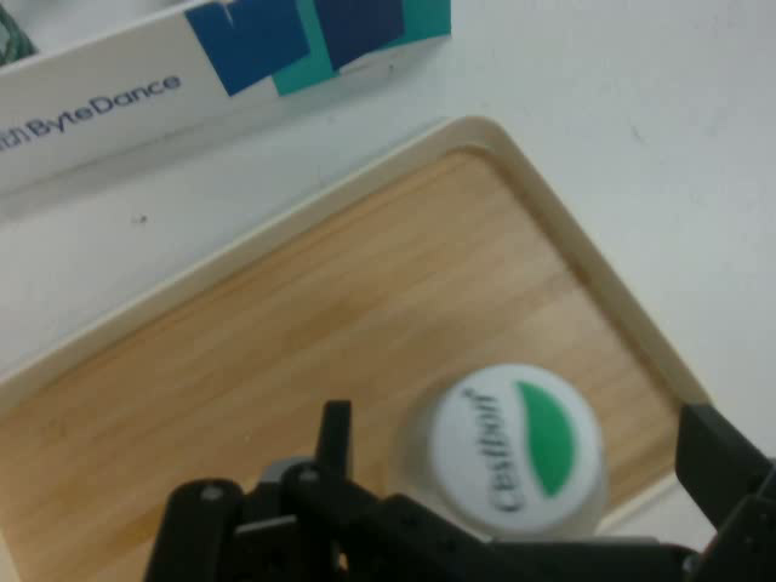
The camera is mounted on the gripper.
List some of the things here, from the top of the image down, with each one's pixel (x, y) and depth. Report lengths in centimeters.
- white cardboard box: [153, 78], 34.4 cm
- wooden tray: [449, 256], 35.0 cm

